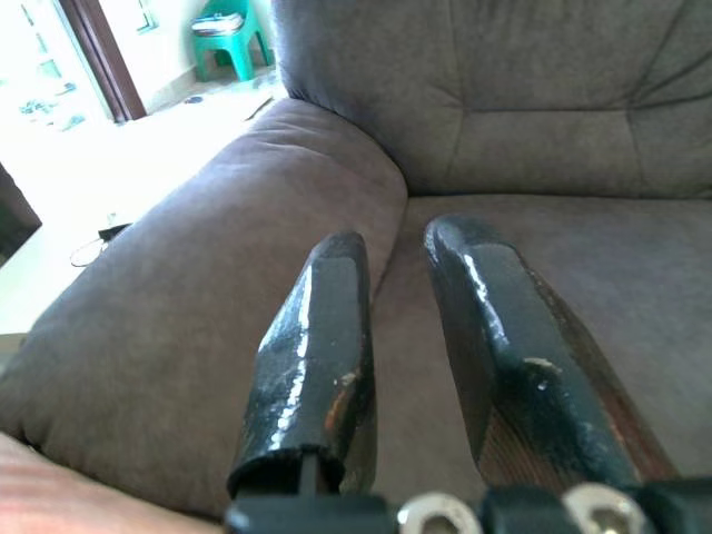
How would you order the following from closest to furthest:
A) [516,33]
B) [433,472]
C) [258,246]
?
[433,472], [258,246], [516,33]

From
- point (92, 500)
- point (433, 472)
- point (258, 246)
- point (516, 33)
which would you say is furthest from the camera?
point (516, 33)

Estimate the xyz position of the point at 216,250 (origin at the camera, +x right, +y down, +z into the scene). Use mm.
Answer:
(-131, -7, 415)

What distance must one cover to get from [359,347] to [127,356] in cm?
32.1

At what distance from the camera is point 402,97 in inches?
25.53

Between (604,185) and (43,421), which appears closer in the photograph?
(43,421)

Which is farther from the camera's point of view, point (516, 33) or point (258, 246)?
point (516, 33)

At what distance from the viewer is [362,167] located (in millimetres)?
622

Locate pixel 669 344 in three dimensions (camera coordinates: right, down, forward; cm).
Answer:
(30.0, 8.3, 42.6)

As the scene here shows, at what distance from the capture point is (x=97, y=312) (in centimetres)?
35.5

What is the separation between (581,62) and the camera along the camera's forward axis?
1.964 feet

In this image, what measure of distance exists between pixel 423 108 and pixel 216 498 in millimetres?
550

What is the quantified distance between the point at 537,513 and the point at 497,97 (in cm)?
65.6

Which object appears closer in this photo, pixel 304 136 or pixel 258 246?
pixel 258 246

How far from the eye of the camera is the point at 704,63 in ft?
1.919

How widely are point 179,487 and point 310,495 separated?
12.39 inches

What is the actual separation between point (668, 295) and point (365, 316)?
1.726ft

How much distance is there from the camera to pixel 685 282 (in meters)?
0.487

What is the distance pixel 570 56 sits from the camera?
1.962 ft

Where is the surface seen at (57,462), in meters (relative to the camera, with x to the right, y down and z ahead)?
(-0.217, 0.148, 0.320)

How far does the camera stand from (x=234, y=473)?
0.063 meters

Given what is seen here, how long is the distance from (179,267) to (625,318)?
0.439m

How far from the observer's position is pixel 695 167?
2.065 feet
